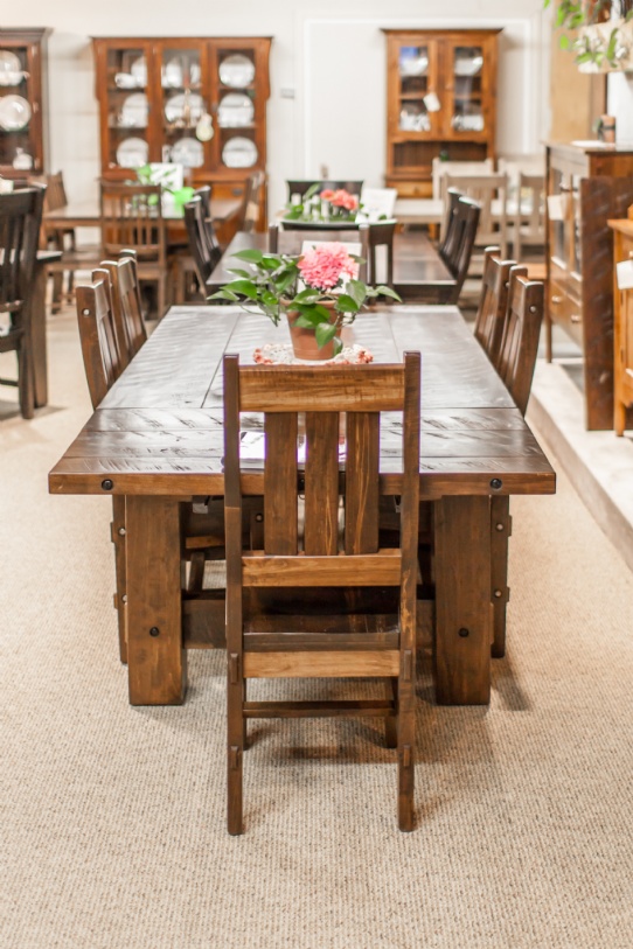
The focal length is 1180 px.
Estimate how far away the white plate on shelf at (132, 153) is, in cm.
954.7
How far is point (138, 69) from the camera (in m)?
9.430
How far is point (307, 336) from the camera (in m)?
2.758
